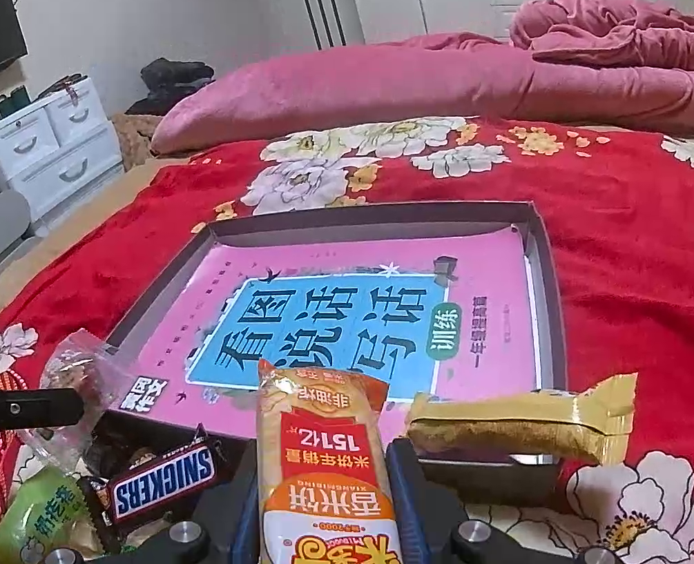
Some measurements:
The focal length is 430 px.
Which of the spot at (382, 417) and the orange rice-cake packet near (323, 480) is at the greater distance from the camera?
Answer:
The spot at (382, 417) is more distant.
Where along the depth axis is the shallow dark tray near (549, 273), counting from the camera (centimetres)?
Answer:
About 24.9 centimetres from the camera.
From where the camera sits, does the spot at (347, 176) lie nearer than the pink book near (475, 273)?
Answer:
Nope.
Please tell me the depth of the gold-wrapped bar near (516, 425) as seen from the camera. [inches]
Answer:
The depth is 5.7 inches.
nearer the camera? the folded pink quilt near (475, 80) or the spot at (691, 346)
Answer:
The nearer one is the spot at (691, 346).
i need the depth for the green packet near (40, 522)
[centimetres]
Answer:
It's roughly 15.9 centimetres from the lens.
